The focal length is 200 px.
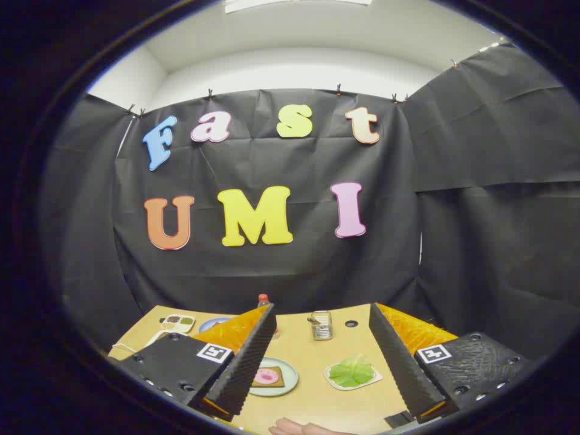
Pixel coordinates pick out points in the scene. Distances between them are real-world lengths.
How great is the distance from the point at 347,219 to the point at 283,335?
0.701m

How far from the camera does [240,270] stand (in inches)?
37.44

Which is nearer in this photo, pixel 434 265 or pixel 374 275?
pixel 434 265

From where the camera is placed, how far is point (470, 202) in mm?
573

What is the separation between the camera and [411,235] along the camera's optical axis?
0.914 metres

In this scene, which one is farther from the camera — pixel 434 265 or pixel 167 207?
pixel 167 207

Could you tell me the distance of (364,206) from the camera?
3.128 feet

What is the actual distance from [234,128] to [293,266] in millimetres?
914

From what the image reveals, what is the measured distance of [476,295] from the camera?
1.551ft

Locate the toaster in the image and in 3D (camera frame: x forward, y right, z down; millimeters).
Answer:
(321, 325), at (580, 92, 435)

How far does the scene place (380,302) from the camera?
94.0 centimetres

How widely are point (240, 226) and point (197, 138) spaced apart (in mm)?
632

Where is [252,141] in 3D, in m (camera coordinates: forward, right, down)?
(0.958, -0.215, -0.463)

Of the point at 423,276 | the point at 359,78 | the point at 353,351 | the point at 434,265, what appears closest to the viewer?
the point at 353,351

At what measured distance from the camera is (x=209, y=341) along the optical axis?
8.1 centimetres

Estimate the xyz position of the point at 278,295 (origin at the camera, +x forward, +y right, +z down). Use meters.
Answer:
(0.942, -0.073, 0.463)

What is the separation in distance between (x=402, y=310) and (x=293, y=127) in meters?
1.381

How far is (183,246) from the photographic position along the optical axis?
3.041 feet

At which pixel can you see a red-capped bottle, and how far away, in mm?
[263,299], 613 mm

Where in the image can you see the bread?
(268, 377)
